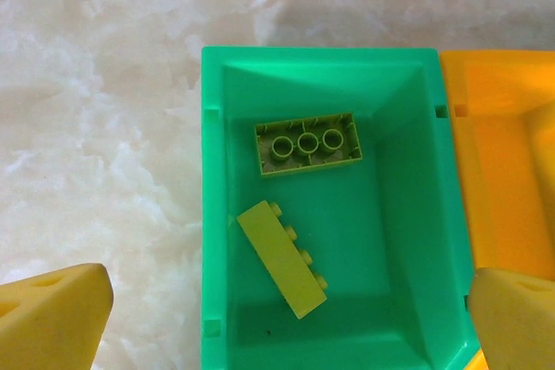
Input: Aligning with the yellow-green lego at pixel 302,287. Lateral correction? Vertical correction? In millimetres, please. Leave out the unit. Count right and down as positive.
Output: [7, 77]
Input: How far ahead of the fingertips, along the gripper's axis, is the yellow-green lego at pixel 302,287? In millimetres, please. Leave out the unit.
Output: 73
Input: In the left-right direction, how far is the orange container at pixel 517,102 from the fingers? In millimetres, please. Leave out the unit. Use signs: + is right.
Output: 155
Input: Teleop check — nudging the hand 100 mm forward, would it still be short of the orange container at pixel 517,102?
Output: Yep.
